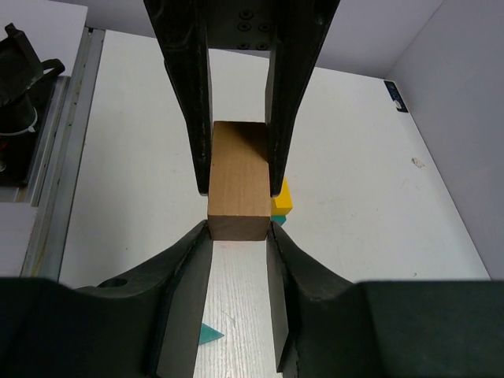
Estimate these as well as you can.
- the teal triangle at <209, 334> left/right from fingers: 4.4 centimeters left
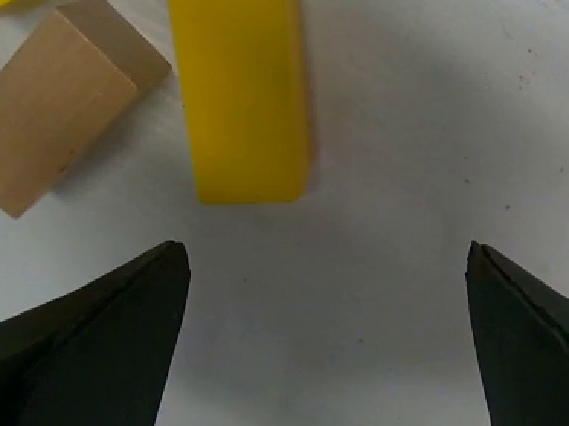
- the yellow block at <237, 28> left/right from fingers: 1.8 centimeters left
